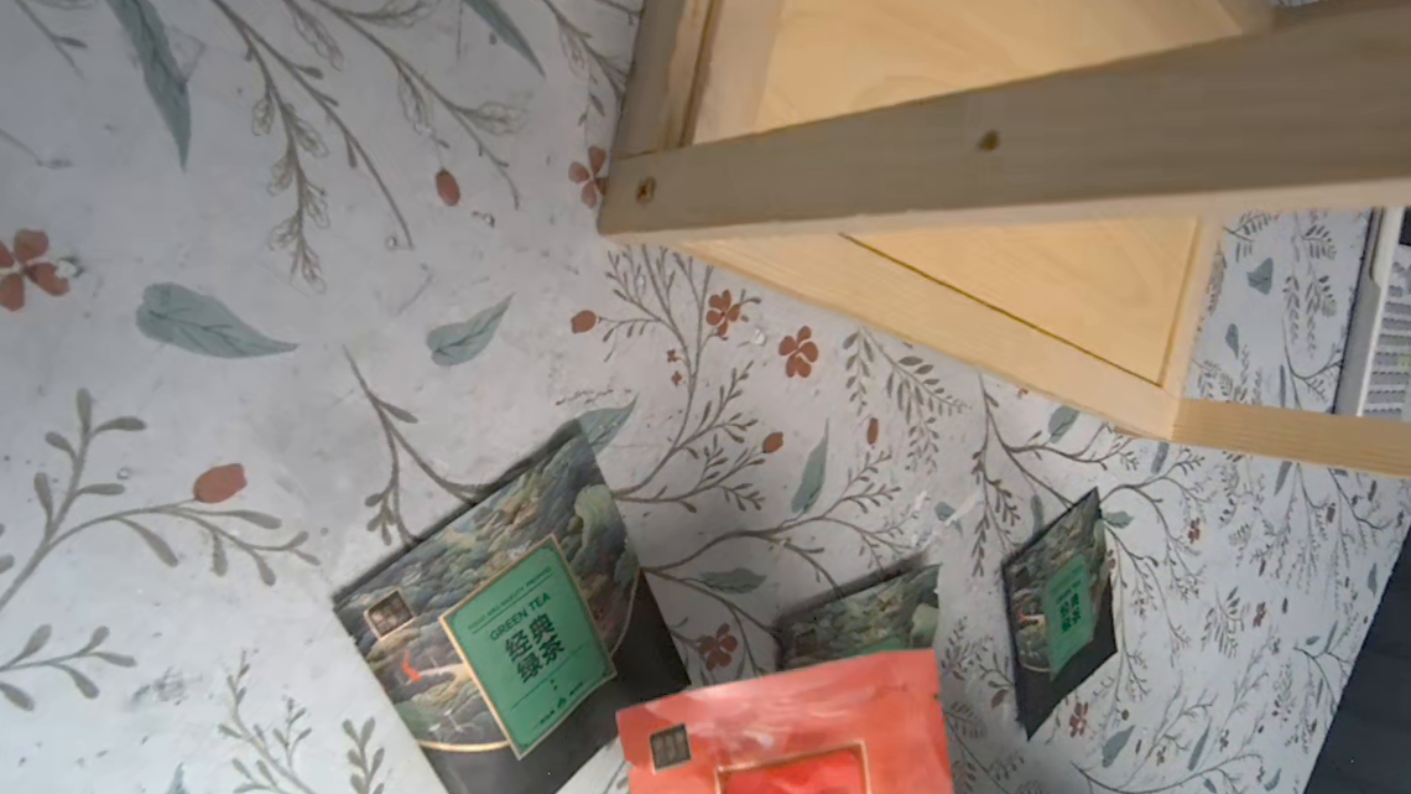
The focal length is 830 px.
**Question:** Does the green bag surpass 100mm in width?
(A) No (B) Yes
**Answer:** A

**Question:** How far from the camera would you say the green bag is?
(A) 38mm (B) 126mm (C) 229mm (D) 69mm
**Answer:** C

